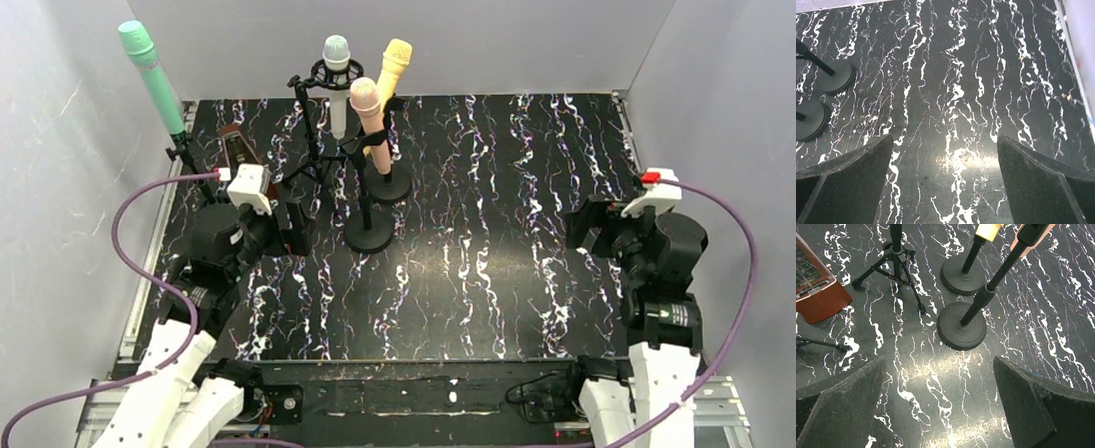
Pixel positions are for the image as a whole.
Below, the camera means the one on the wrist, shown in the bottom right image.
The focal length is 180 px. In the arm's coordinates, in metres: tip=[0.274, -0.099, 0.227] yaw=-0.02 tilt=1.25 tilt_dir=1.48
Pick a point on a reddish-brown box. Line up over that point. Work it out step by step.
Reddish-brown box: pixel (817, 289)
Where the gripper would land: (917, 386)
Offset right in the image ~ -0.180 m
Offset up in the image ~ 0.143 m
Image right, in the arm's axes = (cos(yaw), sin(yaw)) = (cos(-0.02), sin(-0.02)) = (1.000, -0.020)
Image up, in the arm's axes = (-sin(yaw), cos(yaw)) = (0.020, 1.000)
Move = offset right * image right + offset up * image up = -0.180 * (1.000, -0.020) + 0.143 * (0.020, 1.000) = (-0.177, 0.147) m
New position = tip + move = (0.274, -0.099) + (-0.177, 0.147) = (0.097, 0.048) m
Length of the move = sqrt((-0.177)**2 + 0.147**2) = 0.230 m
Lined up before moving (within 0.02 m)? 0.230 >= 0.02, so no
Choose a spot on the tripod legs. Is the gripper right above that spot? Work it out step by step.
Tripod legs: pixel (896, 266)
Where the gripper would land: (917, 386)
Offset right in the image ~ -0.058 m
Offset up in the image ~ 0.216 m
Image right, in the arm's axes = (cos(yaw), sin(yaw)) = (cos(-0.02), sin(-0.02)) = (1.000, -0.020)
Image up, in the arm's axes = (-sin(yaw), cos(yaw)) = (0.020, 1.000)
Move = offset right * image right + offset up * image up = -0.058 * (1.000, -0.020) + 0.216 * (0.020, 1.000) = (-0.054, 0.217) m
New position = tip + move = (0.274, -0.099) + (-0.054, 0.217) = (0.220, 0.118) m
Length of the move = sqrt((-0.054)**2 + 0.217**2) = 0.224 m
Lined up (within 0.02 m)? 0.224 >= 0.02, so no
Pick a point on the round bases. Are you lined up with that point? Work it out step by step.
Round bases: pixel (962, 325)
Where the gripper would land: (917, 386)
Offset right in the image ~ 0.085 m
Offset up in the image ~ 0.126 m
Image right, in the arm's axes = (cos(yaw), sin(yaw)) = (cos(-0.02), sin(-0.02)) = (1.000, -0.020)
Image up, in the arm's axes = (-sin(yaw), cos(yaw)) = (0.020, 1.000)
Move = offset right * image right + offset up * image up = 0.085 * (1.000, -0.020) + 0.126 * (0.020, 1.000) = (0.088, 0.124) m
New position = tip + move = (0.274, -0.099) + (0.088, 0.124) = (0.362, 0.025) m
Length of the move = sqrt(0.088**2 + 0.124**2) = 0.152 m
Lined up (within 0.02 m)? 0.152 >= 0.02, so no
